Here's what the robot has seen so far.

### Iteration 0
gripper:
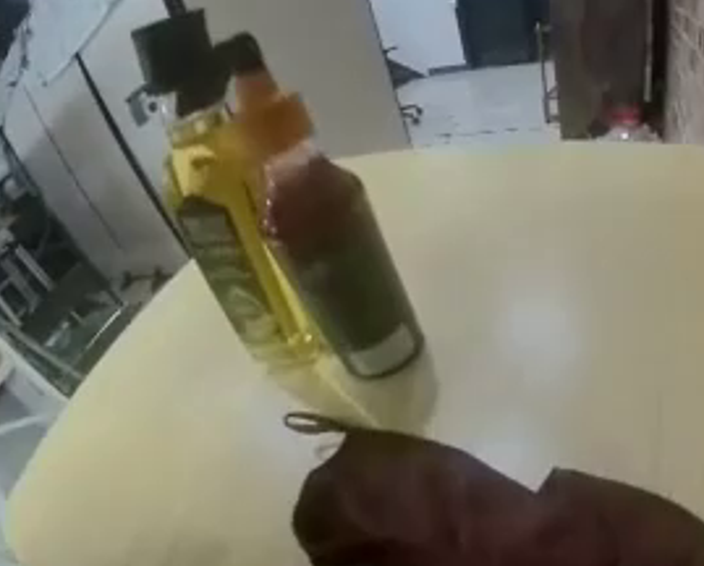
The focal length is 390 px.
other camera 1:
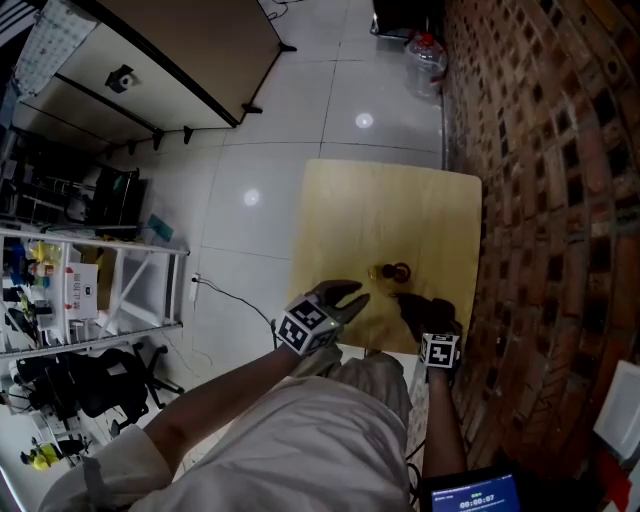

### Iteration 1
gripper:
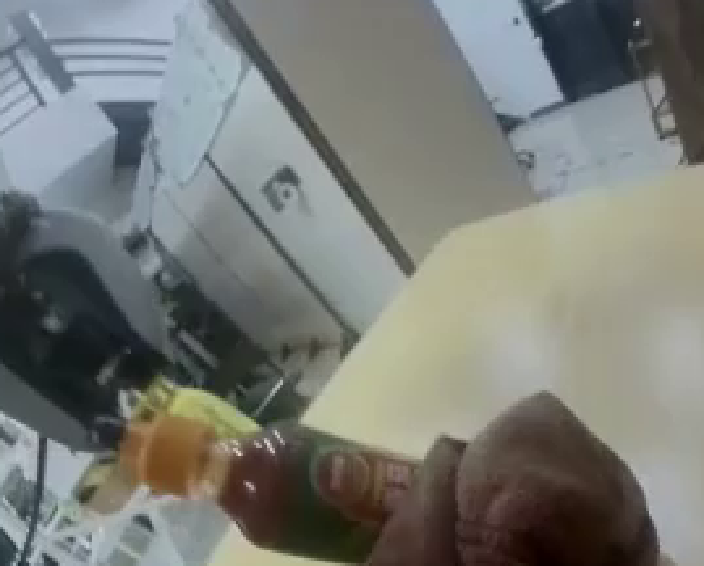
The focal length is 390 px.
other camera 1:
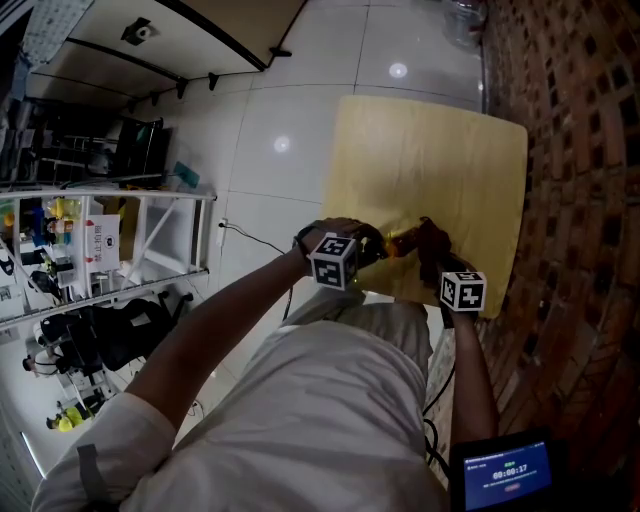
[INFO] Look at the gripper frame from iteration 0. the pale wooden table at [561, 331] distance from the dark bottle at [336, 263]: 13 cm.
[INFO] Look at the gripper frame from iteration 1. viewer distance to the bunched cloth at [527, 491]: 8 cm.
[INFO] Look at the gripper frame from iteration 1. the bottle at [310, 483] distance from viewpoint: 14 cm.
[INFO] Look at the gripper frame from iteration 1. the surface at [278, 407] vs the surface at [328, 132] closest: The surface at [328, 132].
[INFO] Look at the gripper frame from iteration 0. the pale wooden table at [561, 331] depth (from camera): 21 cm.
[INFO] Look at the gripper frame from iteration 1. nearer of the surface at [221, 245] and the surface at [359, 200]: The surface at [359, 200].
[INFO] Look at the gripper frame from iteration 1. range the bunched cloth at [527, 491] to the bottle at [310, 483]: 9 cm.
